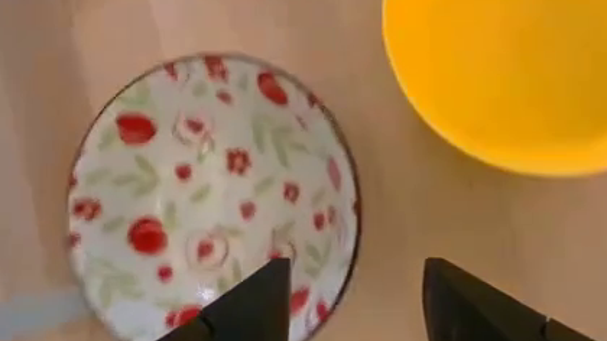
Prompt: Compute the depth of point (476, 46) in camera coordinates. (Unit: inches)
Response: 8.3in, roughly.

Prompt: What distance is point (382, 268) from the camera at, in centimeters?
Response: Maybe 21.8cm.

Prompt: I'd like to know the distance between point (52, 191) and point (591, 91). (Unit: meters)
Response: 0.273m or so.

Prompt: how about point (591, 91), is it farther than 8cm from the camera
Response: Yes.

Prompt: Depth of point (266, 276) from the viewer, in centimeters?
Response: I'd say 9.2cm.

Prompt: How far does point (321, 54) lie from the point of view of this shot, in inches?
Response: That's 9.1in.

